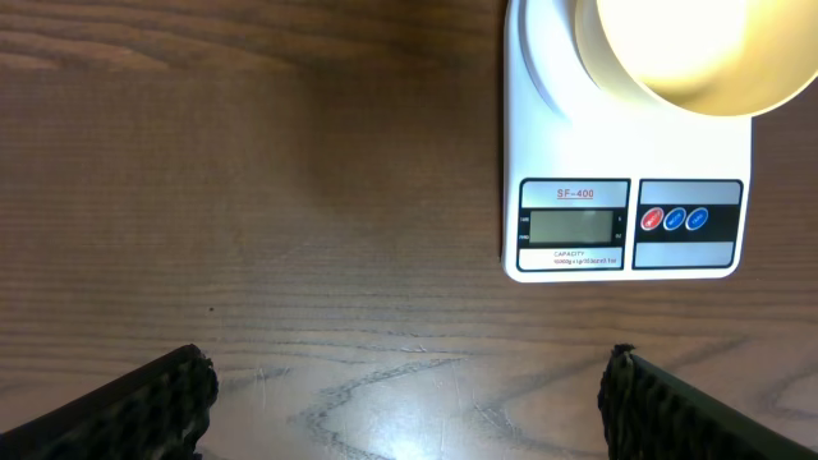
Input: fingertips to the red button, forward component along the gripper's axis only?
a: 16 centimeters
b: 9 centimeters
Output: a
Input: How much does the wrist need to advance for the fingertips to be even with the display?
a: 15 centimeters
b: 69 centimeters
c: 32 centimeters
d: 7 centimeters
Output: a
Input: Which direction and how far sideways to align the fingertips with the white scale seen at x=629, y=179?
a: 13 centimeters right
b: 13 centimeters left
Output: a
Input: From the wrist camera, does the display show up left or right of the gripper?
a: left
b: right
Output: b
Input: Along the gripper's pointing direction, would the white scale lie beyond a 10 centimeters advance?
a: No
b: Yes
Output: b
Input: Which way, and how far, should the hand shift sideways to be centered on the red button?
a: 15 centimeters right
b: 15 centimeters left
Output: a
